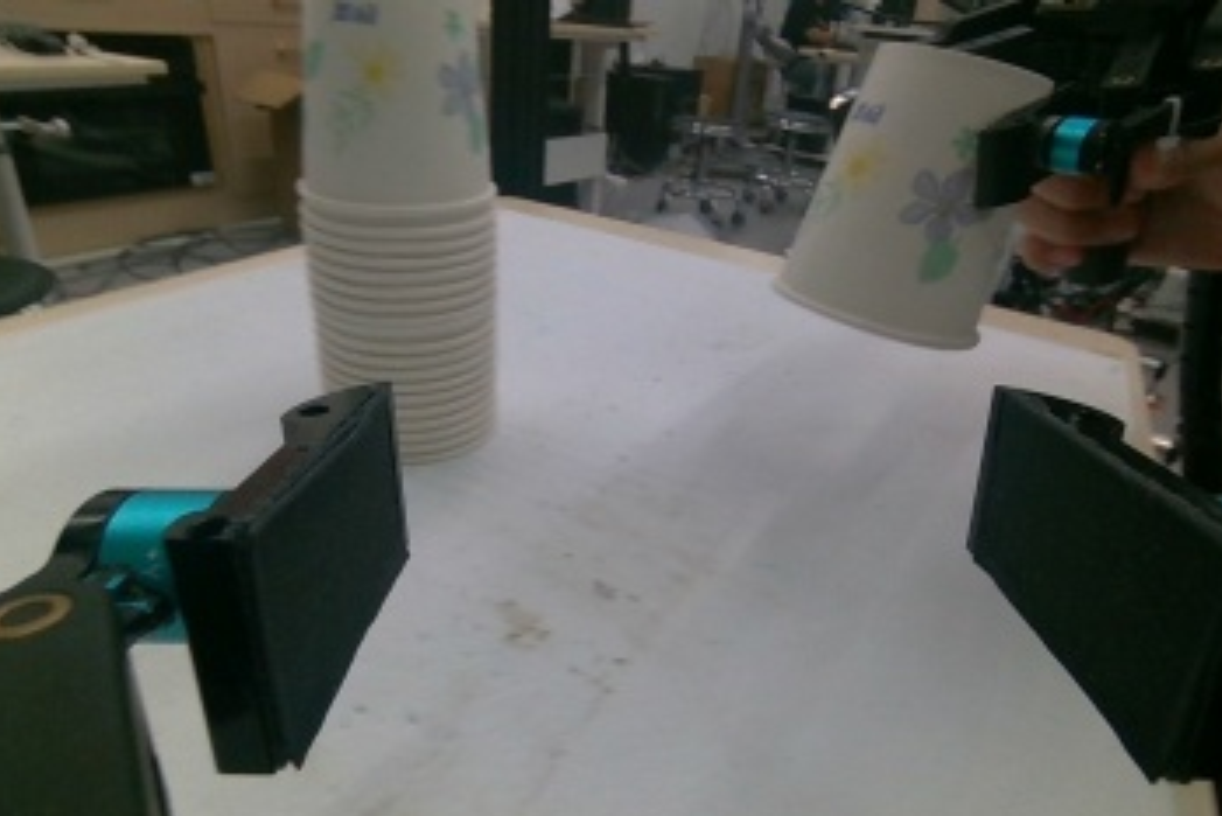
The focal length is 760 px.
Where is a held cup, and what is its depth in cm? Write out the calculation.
Position in the image: (912, 194)
Opposite edges: (871, 332), (964, 53)
Apparent size = sqrt((964 - 871)^2 + (332 - 53)^2) = 294 px
True size ≈ 8.1 cm
Depth = focal length * true size / apparent size = 760 * 8.1 / 294 = 20.9 cm
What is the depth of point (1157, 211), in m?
0.291
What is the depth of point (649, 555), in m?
0.267
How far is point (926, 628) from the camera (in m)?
0.246
